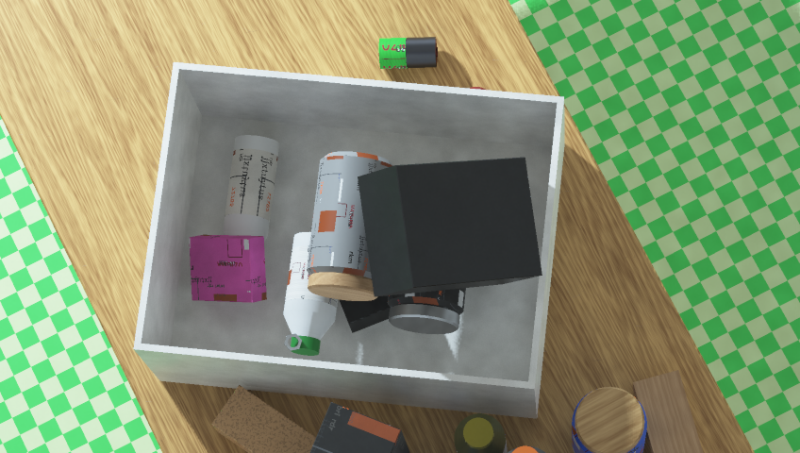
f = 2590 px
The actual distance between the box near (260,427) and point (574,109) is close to 99 centimetres.
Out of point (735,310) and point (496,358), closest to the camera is point (496,358).
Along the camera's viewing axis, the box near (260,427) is 267 centimetres out.
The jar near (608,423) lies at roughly 256 centimetres from the camera.
